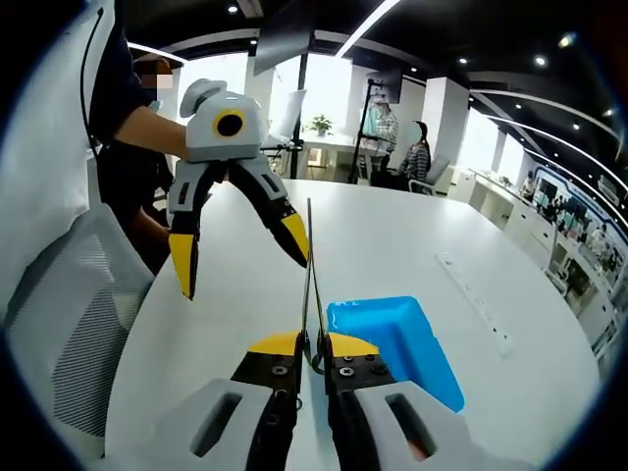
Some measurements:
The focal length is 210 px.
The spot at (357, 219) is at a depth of twenty-one inches.
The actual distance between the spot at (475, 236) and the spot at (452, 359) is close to twenty-one inches.
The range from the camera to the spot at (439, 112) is one hundred seventeen inches.
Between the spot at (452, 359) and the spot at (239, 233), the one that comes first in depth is the spot at (452, 359).
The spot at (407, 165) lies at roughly seventy-seven inches from the camera.
